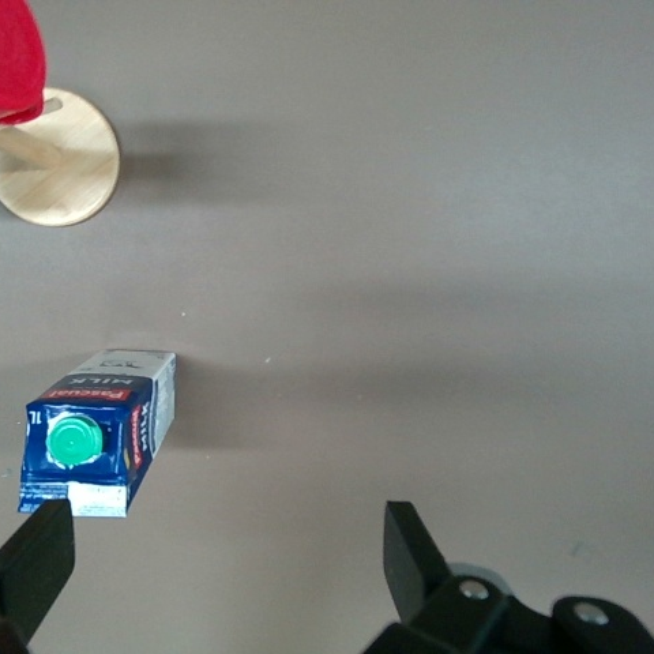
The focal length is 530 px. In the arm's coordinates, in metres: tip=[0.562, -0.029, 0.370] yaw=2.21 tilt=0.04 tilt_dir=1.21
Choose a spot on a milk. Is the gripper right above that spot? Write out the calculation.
Milk: pixel (101, 438)
Going straight down, the gripper lands at: (243, 348)
Offset right in the image ≈ -0.091 m
Offset up in the image ≈ -0.026 m
Image right, in the arm's axes = (cos(yaw), sin(yaw)) = (cos(2.21), sin(2.21)) = (-0.597, 0.803)
Image up, in the arm's axes = (-sin(yaw), cos(yaw)) = (-0.803, -0.597)
Move = offset right * image right + offset up * image up = -0.091 * (-0.597, 0.803) + (-0.026) * (-0.803, -0.597) = (0.075, -0.058) m
Goal = tip + move = (0.562, -0.029) + (0.075, -0.058) = (0.637, -0.087) m
Length of the move = sqrt(0.075^2 + (-0.058)^2) = 0.095 m
Lined up (within 0.02 m)? 0.095 >= 0.02, so no
